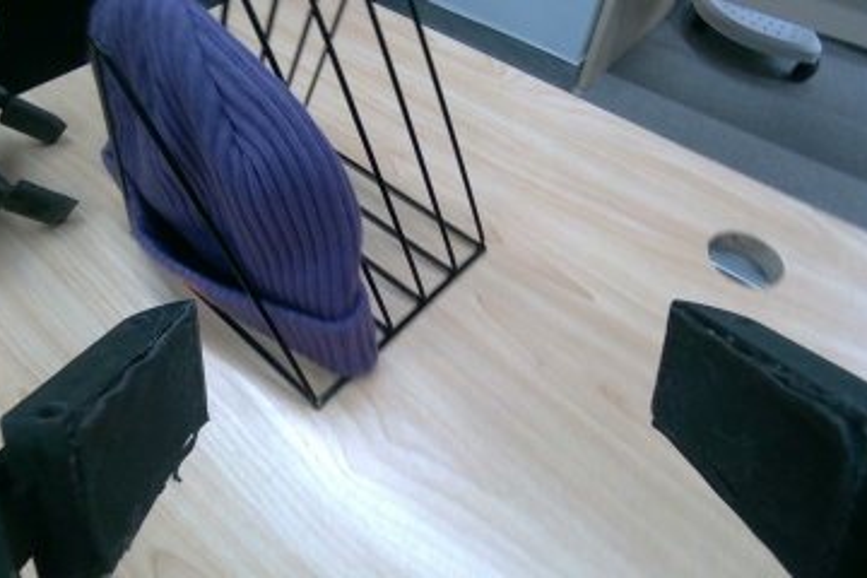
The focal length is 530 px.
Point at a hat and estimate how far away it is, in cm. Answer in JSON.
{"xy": [237, 191], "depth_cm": 21.6}
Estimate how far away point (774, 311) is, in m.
0.333
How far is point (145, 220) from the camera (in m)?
0.305
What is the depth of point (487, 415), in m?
0.292
